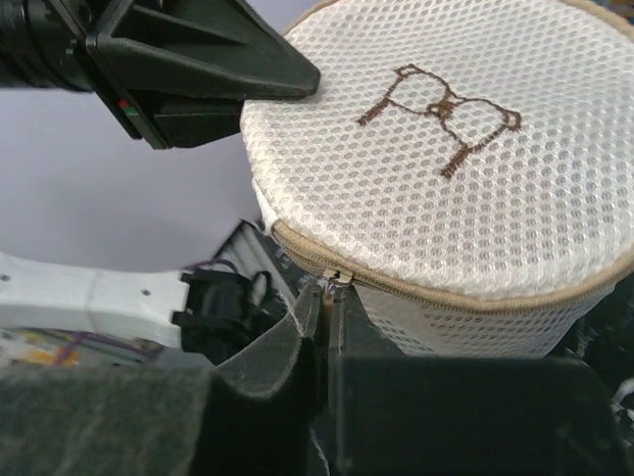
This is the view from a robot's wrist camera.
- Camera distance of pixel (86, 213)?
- 674 mm
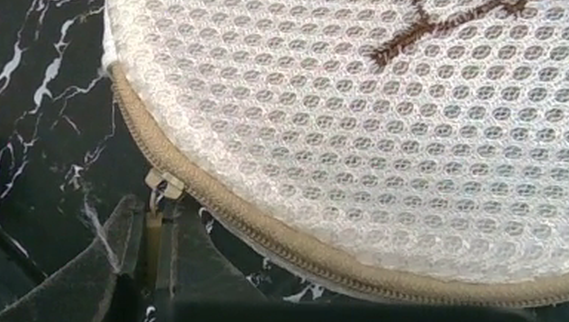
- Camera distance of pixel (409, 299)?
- 127 mm
